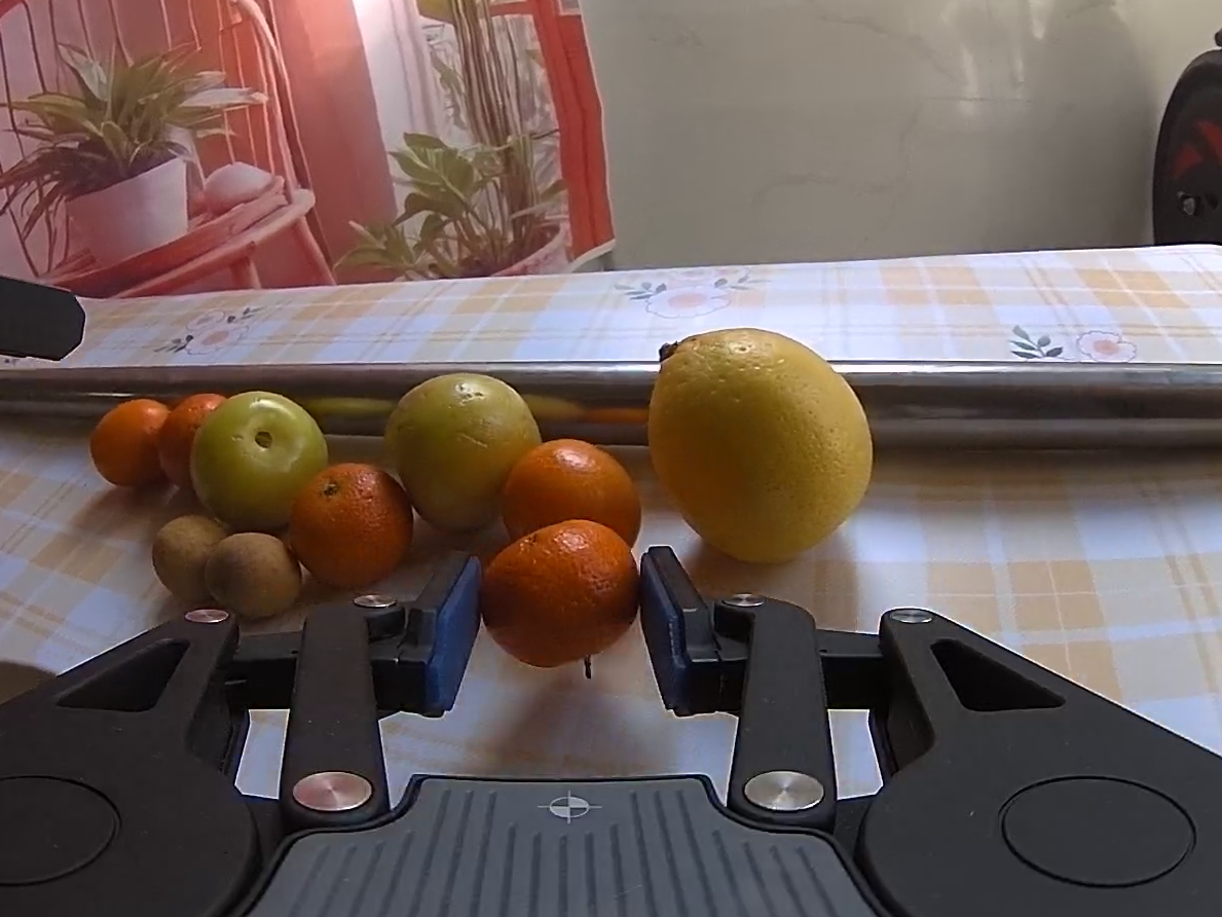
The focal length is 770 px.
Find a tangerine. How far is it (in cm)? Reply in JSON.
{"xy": [557, 593], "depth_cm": 13.4}
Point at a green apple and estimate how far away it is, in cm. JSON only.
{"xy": [261, 445], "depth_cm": 23.3}
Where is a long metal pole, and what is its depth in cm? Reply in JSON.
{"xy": [917, 403], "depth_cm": 21.3}
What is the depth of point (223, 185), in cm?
78.0
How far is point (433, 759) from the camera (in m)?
0.164
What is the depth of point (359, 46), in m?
0.847
